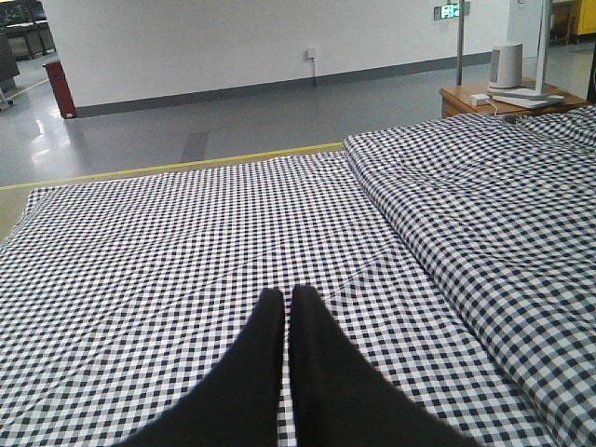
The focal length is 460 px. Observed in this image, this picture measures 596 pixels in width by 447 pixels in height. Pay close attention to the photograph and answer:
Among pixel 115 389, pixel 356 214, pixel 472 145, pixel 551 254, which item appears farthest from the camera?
pixel 472 145

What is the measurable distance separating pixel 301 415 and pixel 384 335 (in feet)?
2.232

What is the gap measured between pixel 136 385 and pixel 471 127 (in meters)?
1.160

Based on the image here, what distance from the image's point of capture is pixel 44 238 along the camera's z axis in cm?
123.1

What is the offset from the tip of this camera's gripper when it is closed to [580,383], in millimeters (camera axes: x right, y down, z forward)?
(339, 177, 418)

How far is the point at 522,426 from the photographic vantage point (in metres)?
0.548

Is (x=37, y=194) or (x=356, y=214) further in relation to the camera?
(x=37, y=194)

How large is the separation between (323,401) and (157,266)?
100.6cm

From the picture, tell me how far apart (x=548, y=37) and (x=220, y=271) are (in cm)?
146.3

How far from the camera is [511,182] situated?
104.2cm

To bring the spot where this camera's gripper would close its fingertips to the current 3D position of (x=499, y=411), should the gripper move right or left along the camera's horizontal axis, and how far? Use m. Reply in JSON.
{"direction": "right", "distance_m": 0.269}

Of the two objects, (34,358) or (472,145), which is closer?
(34,358)

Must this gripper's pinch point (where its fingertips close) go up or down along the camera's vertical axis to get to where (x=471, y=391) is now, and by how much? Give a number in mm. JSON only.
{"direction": "down", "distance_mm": 220}

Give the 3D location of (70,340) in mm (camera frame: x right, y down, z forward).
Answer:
(-392, 244, 836)

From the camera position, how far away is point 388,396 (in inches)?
2.78

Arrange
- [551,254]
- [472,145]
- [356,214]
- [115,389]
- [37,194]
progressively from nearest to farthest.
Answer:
1. [115,389]
2. [551,254]
3. [356,214]
4. [472,145]
5. [37,194]

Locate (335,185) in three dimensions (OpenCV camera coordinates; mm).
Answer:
(136, -55, 1311)

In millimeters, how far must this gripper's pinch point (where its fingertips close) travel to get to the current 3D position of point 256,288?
776

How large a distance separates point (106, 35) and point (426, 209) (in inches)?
169.21

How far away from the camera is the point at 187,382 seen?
0.710 meters

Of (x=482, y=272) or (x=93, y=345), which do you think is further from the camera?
(x=93, y=345)

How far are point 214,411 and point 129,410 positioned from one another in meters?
0.702

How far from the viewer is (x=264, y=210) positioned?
1197 mm

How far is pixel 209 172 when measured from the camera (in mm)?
1513

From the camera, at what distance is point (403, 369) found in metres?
0.663

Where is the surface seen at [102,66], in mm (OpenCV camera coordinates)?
(-1807, -1353, 4521)

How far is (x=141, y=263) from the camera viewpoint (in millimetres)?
1052
